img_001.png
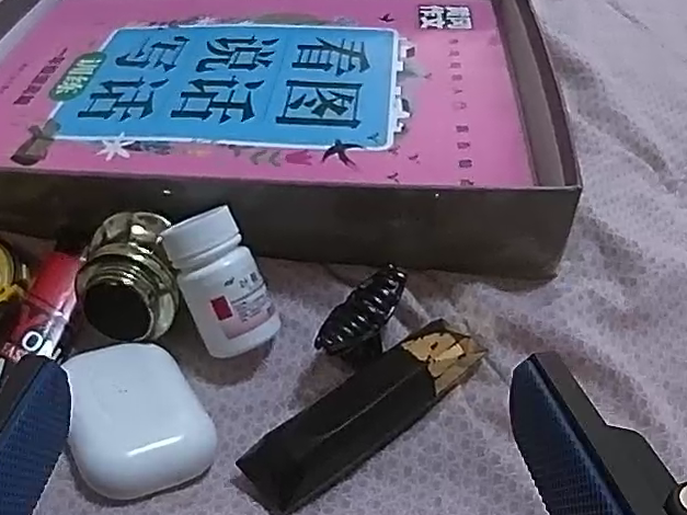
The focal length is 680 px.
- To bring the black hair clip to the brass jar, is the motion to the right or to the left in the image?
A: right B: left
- B
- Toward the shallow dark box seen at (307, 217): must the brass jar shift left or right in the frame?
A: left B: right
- B
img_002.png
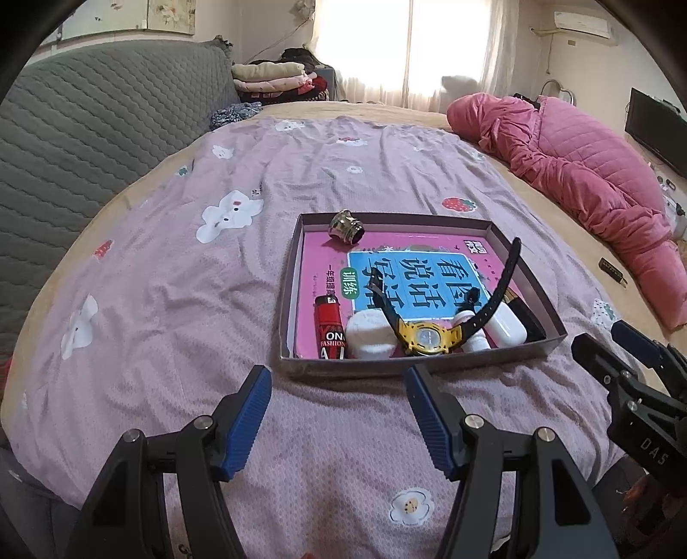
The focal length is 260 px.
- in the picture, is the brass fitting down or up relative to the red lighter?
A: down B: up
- B
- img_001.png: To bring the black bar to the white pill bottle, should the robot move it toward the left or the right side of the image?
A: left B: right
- A
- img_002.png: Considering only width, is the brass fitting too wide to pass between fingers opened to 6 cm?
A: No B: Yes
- A
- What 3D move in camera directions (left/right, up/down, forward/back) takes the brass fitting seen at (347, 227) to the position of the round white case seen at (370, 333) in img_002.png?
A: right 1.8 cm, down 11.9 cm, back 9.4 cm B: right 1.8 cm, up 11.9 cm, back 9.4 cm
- A
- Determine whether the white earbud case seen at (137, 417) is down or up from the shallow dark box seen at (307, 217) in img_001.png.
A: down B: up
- A
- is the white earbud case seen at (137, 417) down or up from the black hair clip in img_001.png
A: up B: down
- B
